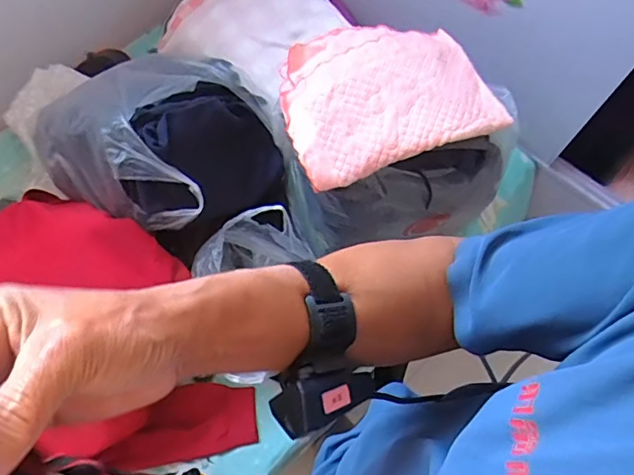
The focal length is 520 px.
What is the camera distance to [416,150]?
32.71 inches

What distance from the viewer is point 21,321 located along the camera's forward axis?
224mm

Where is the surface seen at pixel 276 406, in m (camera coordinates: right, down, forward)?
(-0.026, 0.106, 0.326)

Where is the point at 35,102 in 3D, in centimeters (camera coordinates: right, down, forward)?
(-61.6, -29.6, 111.2)

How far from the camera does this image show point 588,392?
24.2cm

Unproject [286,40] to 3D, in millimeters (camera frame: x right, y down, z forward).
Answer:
(-66, -421, 1110)

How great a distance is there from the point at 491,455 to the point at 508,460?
0.045ft

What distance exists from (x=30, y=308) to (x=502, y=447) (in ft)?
0.792

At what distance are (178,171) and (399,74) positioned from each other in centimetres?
40.0

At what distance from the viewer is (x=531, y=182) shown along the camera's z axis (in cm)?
119.1

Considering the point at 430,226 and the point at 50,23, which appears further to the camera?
the point at 50,23

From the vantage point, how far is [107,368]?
0.223 metres

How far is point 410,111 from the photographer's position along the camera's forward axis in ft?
2.733

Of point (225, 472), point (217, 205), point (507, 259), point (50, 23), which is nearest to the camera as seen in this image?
point (507, 259)

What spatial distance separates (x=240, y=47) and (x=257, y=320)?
0.894 meters

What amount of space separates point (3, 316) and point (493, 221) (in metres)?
1.170

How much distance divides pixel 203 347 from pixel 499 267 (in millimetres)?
197

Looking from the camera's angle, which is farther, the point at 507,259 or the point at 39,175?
the point at 39,175

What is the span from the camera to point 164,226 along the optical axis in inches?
36.13

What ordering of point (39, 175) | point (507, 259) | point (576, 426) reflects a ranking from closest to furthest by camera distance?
1. point (576, 426)
2. point (507, 259)
3. point (39, 175)

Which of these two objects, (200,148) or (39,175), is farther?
(39,175)

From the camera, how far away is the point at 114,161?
0.837 m

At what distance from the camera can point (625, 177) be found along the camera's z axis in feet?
3.960
